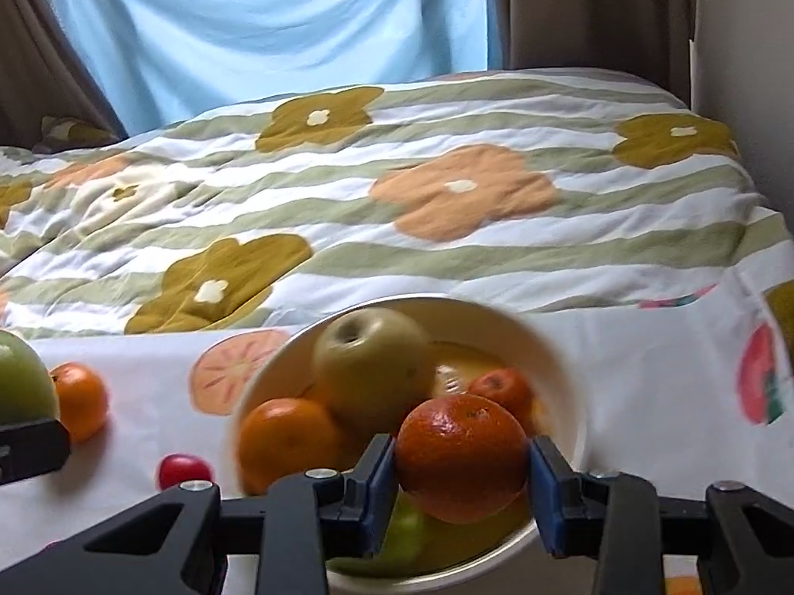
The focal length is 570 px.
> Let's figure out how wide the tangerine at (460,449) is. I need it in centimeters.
About 3.1 centimeters, judging by the image.
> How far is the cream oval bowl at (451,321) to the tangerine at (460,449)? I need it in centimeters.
Looks like 24.3 centimeters.
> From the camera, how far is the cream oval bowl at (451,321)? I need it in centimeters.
37.0 centimeters or so.
